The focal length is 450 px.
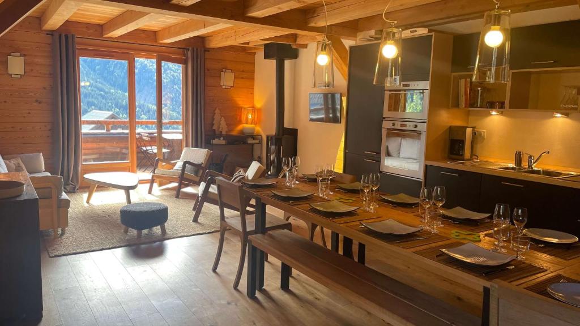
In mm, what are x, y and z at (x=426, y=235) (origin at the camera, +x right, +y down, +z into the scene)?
(697, 371, 2273)

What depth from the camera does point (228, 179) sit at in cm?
567

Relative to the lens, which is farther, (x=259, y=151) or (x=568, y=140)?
(x=259, y=151)

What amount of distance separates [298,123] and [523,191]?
406 centimetres

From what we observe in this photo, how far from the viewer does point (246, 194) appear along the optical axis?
3.55m

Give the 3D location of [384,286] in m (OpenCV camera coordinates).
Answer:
(0.52, 0.67, 2.43)

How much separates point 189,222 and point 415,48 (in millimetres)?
3151

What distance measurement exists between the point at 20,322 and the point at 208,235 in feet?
6.88

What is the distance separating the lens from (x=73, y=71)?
6.61 metres

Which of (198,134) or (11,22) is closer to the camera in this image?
(11,22)

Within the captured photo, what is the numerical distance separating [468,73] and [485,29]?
8.39 feet

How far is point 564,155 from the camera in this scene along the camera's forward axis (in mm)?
3951

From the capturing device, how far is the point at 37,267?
2.88 meters

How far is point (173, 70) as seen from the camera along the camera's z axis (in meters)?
7.63

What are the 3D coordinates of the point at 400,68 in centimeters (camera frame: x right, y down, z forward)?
(65, -56, 262)

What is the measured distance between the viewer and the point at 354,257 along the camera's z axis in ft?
13.7

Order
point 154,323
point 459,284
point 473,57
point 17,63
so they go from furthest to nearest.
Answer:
point 17,63 → point 473,57 → point 459,284 → point 154,323

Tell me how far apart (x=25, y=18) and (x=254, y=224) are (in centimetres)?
494

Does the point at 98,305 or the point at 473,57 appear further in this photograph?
the point at 473,57

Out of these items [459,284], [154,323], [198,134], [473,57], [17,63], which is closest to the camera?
[154,323]

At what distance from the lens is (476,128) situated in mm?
4680

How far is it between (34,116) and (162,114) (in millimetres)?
1880

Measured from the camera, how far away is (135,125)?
24.6 feet
